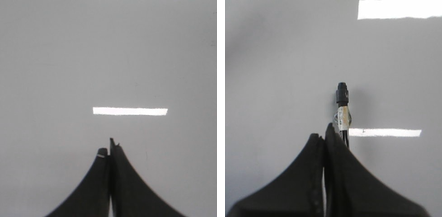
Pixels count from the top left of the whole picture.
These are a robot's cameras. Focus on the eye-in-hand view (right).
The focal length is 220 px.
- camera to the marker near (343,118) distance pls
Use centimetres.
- 36 cm
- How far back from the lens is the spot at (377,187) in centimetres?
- 7 cm
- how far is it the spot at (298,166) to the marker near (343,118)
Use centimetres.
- 28 cm
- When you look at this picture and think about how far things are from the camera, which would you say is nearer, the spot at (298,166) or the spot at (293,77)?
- The spot at (298,166)
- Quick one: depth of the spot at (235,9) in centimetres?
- 43 cm
